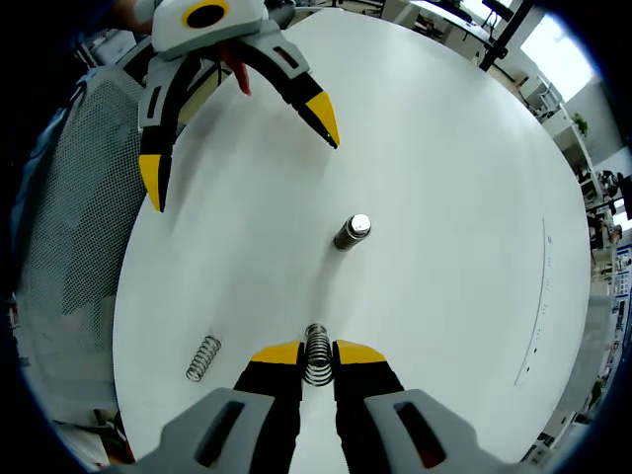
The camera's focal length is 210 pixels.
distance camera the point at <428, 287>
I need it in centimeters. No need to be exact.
17 cm.
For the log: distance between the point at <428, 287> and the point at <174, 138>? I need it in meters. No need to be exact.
0.25 m.
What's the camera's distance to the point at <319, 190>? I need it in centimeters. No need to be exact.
18 cm.
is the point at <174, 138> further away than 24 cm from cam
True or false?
False.
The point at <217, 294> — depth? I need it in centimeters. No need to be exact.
16 cm.
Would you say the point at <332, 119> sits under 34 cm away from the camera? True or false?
True.
